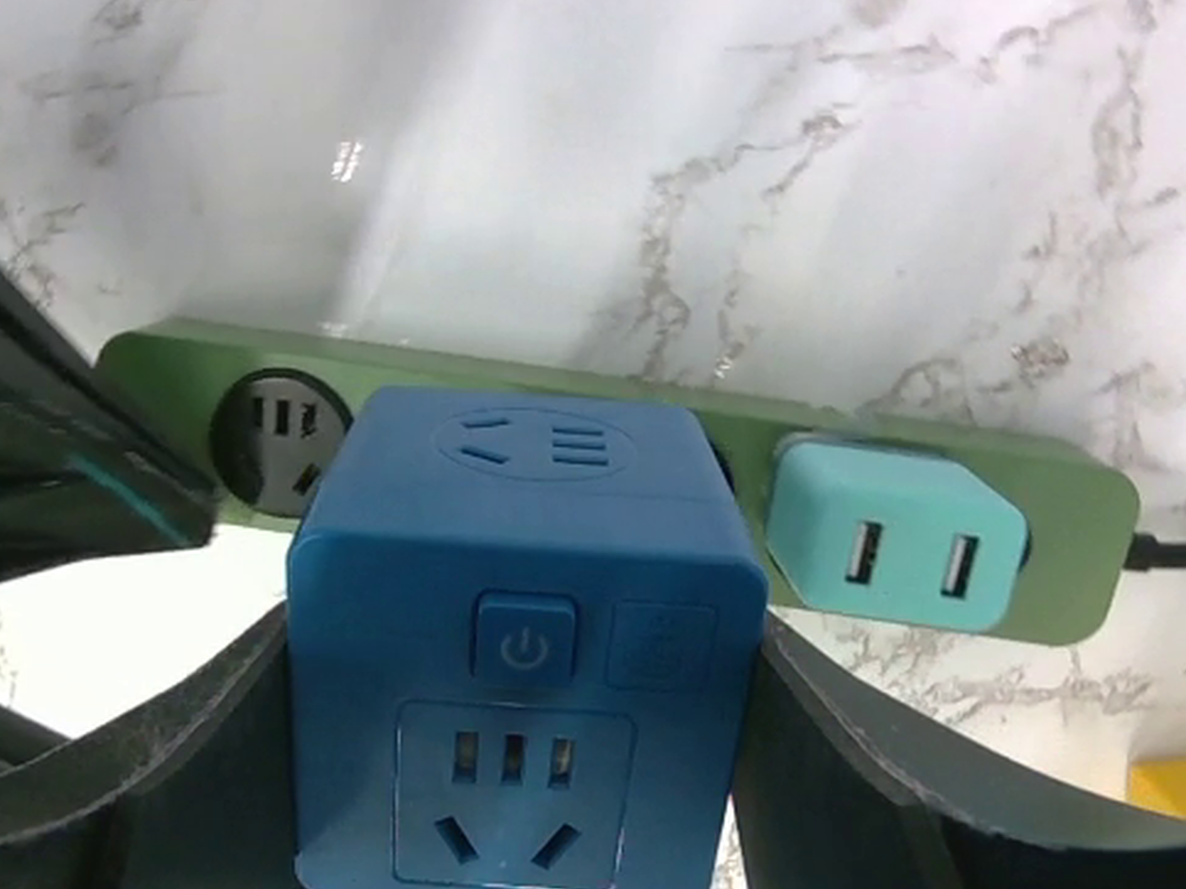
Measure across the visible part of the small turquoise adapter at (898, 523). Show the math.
Real span ≈ 3.4 cm
Edge pixels: (884, 619), (909, 451)
Apparent span = √((909 − 884)² + (619 − 451)²) = 170 px
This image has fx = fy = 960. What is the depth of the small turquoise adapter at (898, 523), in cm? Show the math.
Depth = focal length × real span / apparent span = 960 × 3.4 / 170 = 19.2 cm
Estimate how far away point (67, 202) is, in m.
0.25
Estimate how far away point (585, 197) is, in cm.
23.9
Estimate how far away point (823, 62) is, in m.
0.23
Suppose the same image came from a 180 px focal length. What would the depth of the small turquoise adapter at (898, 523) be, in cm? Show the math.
Depth = focal length × real span / apparent span = 180 × 3.4 / 170 = 3.6 cm
